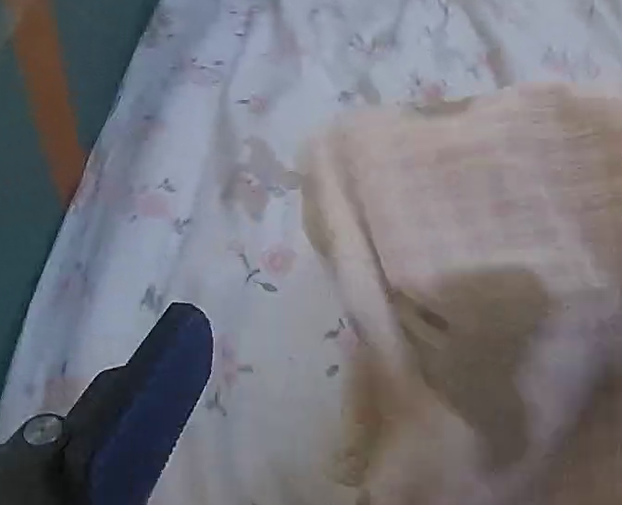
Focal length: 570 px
Question: Please report the distance between the lens and the surface at [277, 353]. Round it. Answer in a sentence.
Answer: The z-distance from the camera to the surface at [277, 353] is 28 centimetres.

Question: For this photo, is the surface at [215, 315] or the surface at [611, 353] closer to the camera? Answer in a sentence.
Answer: Weighing the surface at [215, 315] against the surface at [611, 353] for camera distance, the nearer is the surface at [611, 353].

Question: Depth of the surface at [231, 211] from the viewer? Round it. Answer in a sentence.
Answer: In this image, the depth of the surface at [231, 211] is roughly 34 centimetres.

Question: Can you measure the surface at [328, 424] to the surface at [231, 211]? Round it. Answer in a sentence.
Answer: The direct distance between the surface at [328, 424] and the surface at [231, 211] works out to 14 centimetres.

